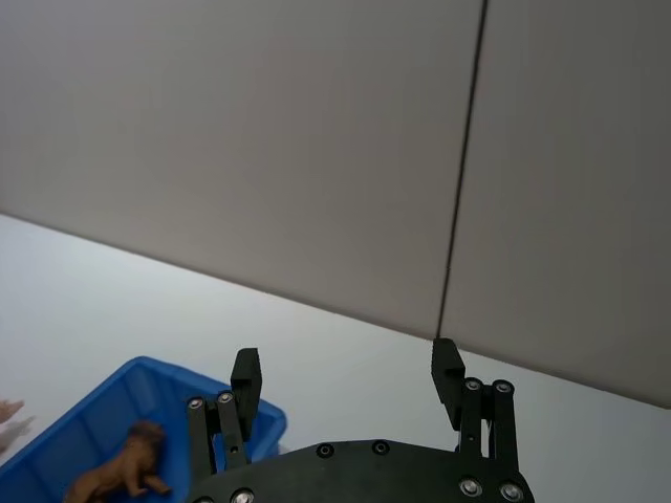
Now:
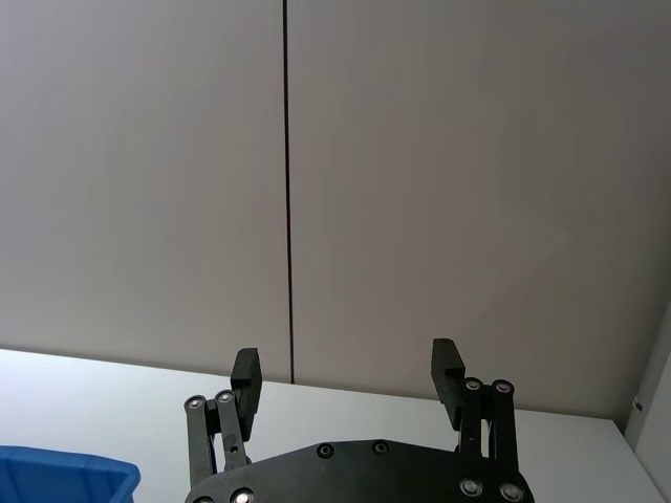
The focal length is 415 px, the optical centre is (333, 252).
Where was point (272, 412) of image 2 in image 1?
[415, 372]
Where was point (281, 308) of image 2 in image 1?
[437, 260]
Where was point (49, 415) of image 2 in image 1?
[202, 333]
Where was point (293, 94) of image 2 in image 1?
out of view
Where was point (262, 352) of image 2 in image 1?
[408, 304]
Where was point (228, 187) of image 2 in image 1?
[394, 113]
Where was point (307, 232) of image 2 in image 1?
[485, 174]
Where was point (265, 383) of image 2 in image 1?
[408, 337]
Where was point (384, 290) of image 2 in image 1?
[575, 256]
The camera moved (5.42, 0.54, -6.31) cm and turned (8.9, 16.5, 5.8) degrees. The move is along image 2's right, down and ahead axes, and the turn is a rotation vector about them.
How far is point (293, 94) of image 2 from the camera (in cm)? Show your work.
Same point in image 1: out of view, so can't triangulate
Depth ≈ 45.4 cm
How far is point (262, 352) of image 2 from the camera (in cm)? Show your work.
Same point in image 1: (408, 304)
Lens distortion: small
Corrected for the turn = (408, 304) rotated by (-8.9, -16.5, -5.8) degrees = (296, 369)
Parallax in x = 296 - 262 = 34 px
Pixels from centre = 296 - 333 = -37 px
Depth = (focal length * move right - pixels from centre * move ahead) / parallax = (415 * 5.42 - (-37) * (-6.31)) / 34 = (2249.3 - 233.47) / 34 = 2015.83 / 34 = 59.3 cm
